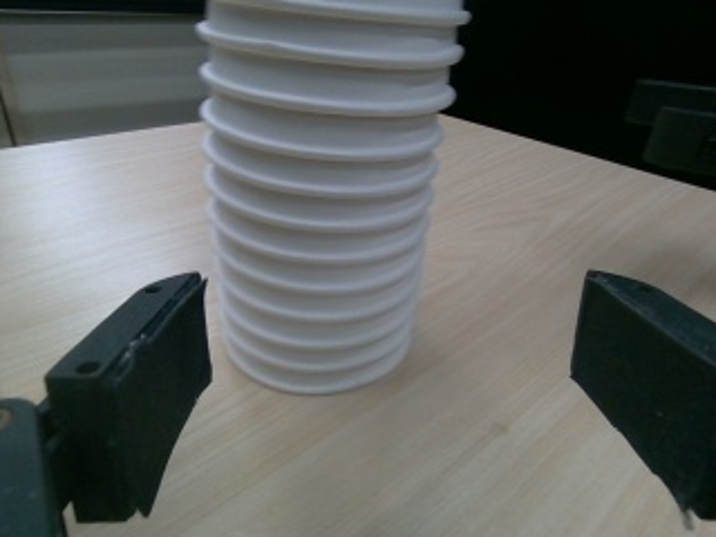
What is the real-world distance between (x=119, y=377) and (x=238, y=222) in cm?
10.5

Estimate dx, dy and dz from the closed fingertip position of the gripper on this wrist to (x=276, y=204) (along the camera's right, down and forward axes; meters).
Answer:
(-0.033, -0.028, 0.042)

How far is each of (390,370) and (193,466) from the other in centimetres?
8.6

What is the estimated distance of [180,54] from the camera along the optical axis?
1.56 meters

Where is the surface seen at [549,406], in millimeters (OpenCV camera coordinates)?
(77, 56, 199)

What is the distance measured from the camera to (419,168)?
0.17m

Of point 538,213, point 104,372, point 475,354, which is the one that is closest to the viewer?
point 104,372

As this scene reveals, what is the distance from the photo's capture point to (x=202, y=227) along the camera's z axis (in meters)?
0.31

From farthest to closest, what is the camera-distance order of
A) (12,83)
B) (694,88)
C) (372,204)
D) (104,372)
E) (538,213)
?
(12,83) > (538,213) > (694,88) > (372,204) > (104,372)

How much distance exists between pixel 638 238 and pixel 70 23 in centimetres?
154.2

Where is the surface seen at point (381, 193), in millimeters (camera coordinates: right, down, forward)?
(7, -24, 157)

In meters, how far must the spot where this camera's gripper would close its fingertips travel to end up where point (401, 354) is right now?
0.10

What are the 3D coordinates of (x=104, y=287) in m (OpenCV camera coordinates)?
(-0.131, 0.010, 0.246)

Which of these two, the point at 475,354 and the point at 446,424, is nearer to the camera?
the point at 446,424

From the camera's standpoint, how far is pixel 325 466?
165 millimetres

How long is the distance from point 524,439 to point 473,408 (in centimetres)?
2.2

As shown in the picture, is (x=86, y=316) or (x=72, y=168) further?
(x=72, y=168)

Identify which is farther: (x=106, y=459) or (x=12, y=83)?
(x=12, y=83)

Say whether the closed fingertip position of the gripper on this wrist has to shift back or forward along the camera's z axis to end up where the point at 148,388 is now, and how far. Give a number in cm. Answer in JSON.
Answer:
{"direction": "back", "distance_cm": 4.1}

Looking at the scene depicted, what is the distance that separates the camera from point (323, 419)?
0.601 feet

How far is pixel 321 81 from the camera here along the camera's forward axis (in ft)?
0.45

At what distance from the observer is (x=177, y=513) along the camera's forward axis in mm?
146

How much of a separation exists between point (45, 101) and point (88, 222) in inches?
52.59

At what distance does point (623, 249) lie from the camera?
328 mm

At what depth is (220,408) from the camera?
0.602ft

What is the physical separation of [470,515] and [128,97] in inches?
65.31

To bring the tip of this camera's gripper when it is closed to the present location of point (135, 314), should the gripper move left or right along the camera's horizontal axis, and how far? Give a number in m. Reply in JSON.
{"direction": "left", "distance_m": 0.044}
